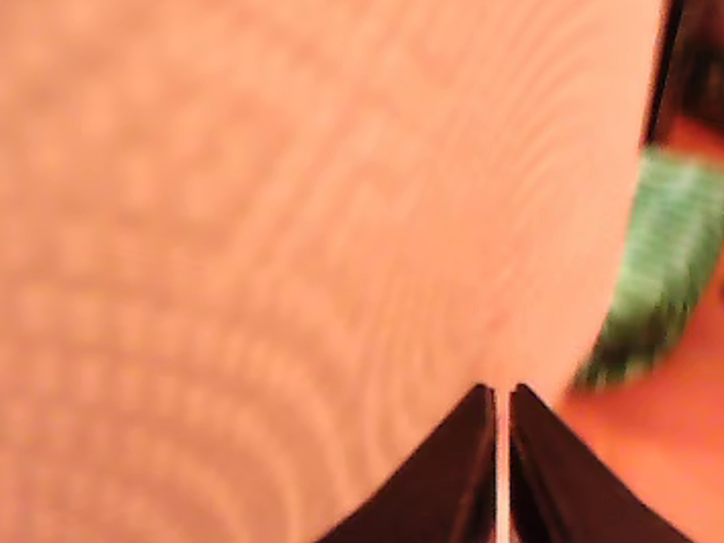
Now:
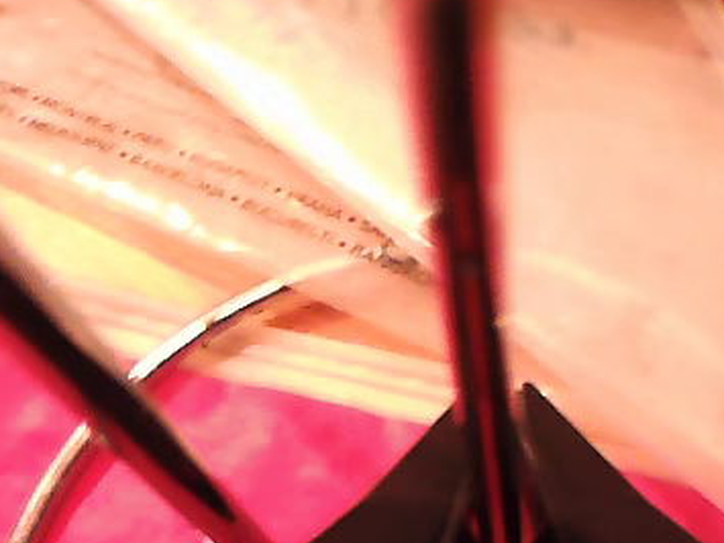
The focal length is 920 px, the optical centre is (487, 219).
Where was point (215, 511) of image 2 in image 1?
out of view
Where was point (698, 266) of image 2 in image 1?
out of view
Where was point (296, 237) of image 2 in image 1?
out of view
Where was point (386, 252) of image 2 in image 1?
out of view
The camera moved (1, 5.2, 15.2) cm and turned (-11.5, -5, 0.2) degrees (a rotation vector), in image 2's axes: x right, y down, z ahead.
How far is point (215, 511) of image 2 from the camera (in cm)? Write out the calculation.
Match in image 1: out of view, so can't triangulate
Depth ~ 15.3 cm
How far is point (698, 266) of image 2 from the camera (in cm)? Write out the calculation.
Match in image 1: out of view, so can't triangulate
Depth ~ 18.3 cm
